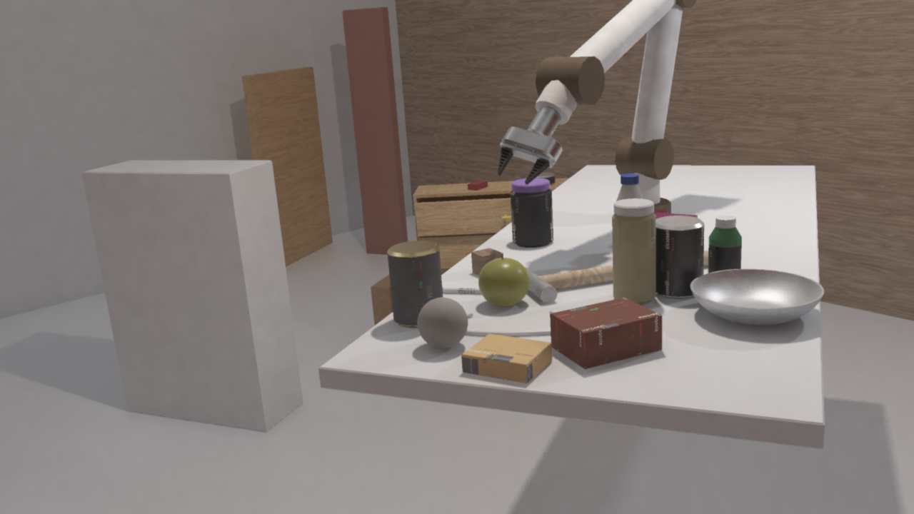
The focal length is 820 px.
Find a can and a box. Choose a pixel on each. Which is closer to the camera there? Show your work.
Can: pixel (678, 255), depth ≈ 118.5 cm
Box: pixel (507, 358), depth ≈ 97.9 cm
Compare the depths: 97.9 < 118.5
Closer to the camera: box
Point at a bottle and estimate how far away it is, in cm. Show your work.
Location: (725, 245)
Edge pixels: (725, 215), (725, 269)
Apparent size = 269 - 215 = 54 px
True size ≈ 8.1 cm
Distance from the camera = focal length × true size / apparent size = 820 × 8.1 / 54 = 123.0 cm
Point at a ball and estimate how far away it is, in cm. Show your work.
Location: (443, 323)
Edge pixels: (425, 305), (460, 340)
Apparent size = √((460 - 425)² + (340 - 305)²) = 49 px
True size ≈ 6.4 cm
Distance from the camera = focal length × true size / apparent size = 820 × 6.4 / 49 = 107.1 cm
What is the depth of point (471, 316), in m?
1.191
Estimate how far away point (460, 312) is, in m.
1.064
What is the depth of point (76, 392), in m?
3.053
